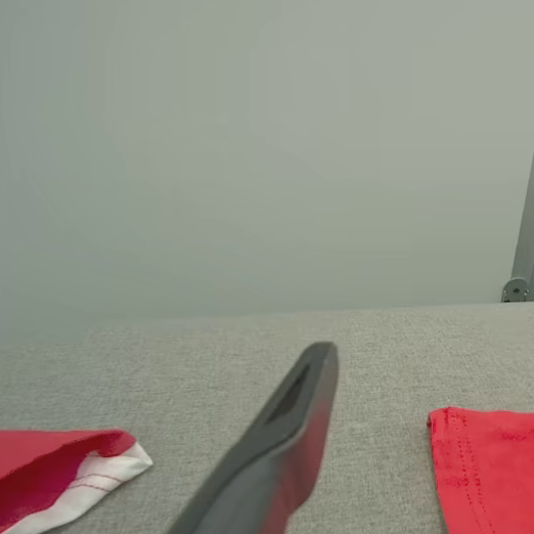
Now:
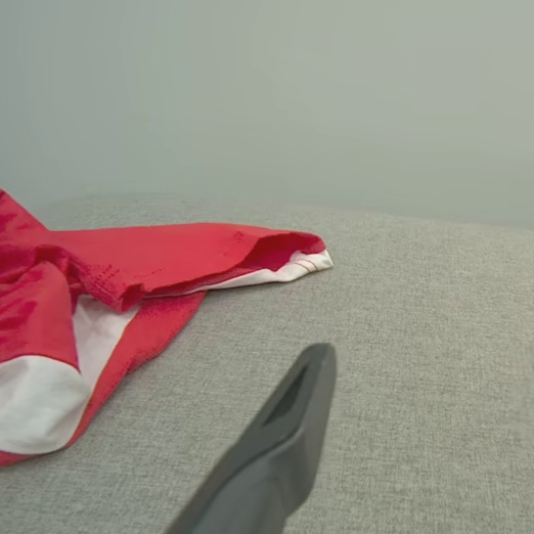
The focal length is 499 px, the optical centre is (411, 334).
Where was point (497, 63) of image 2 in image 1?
[370, 98]
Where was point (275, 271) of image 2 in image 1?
[47, 511]
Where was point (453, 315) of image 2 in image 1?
[344, 532]
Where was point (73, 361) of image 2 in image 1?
out of view
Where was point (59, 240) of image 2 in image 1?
out of view
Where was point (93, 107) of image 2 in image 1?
out of view
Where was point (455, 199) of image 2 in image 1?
[348, 256]
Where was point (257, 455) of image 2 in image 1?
on the gripper
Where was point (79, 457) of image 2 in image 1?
out of view
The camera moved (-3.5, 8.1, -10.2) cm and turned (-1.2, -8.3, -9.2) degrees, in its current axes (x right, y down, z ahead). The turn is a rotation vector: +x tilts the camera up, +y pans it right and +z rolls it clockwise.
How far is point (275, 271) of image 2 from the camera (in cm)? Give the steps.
In image 1: (47, 511)
Lens distortion: too large to triangulate
Depth ≈ 31.0 cm
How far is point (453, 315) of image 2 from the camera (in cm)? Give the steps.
In image 1: (344, 532)
Lens distortion: small
Corrected for the turn = (344, 532) rotated by (1.2, 8.3, 9.2) degrees = (387, 510)
Shift in y = 510 - 315 = 195 px
Pixels from centre = 510 - 334 = 176 px
Depth = (focal length × move down - pixels from centre × move ahead) / shift = (499 × 8.1 - 176 × (-10.2)) / 195 = (4041.9 - (-1795.2)) / 195 = 5837.1 / 195 = 29.9 cm
